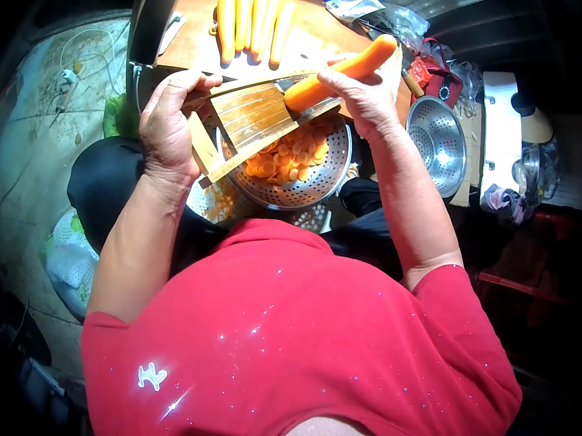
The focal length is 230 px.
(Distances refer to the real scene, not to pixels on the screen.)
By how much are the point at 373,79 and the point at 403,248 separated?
23.1cm

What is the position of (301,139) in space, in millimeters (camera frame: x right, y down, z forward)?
(22, -194, 532)

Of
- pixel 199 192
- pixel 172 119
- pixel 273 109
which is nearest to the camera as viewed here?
pixel 172 119

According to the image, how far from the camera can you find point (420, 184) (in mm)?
243

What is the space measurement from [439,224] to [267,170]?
0.415 metres

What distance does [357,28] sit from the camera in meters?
0.463

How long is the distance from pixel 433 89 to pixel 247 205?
0.792 m

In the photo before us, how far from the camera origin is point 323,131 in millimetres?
582

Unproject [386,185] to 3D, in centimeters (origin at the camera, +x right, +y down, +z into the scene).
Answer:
(12.6, -4.3, 27.7)

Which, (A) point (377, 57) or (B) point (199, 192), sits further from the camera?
(B) point (199, 192)

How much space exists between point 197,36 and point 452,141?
0.952m

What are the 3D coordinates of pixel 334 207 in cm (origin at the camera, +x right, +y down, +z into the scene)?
(16.5, -4.1, 83.8)

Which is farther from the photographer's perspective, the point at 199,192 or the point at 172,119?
the point at 199,192

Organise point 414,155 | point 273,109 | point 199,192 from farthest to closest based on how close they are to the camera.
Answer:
point 199,192 → point 273,109 → point 414,155

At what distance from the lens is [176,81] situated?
0.153 meters

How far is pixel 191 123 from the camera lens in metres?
0.203

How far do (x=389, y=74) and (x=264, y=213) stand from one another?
1.903 ft

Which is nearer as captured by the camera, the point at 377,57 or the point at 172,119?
the point at 172,119

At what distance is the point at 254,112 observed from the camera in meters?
0.263

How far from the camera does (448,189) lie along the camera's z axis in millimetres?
680

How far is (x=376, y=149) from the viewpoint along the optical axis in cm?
26.5

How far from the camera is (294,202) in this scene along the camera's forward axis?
539 mm

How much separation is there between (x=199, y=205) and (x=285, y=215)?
0.967ft
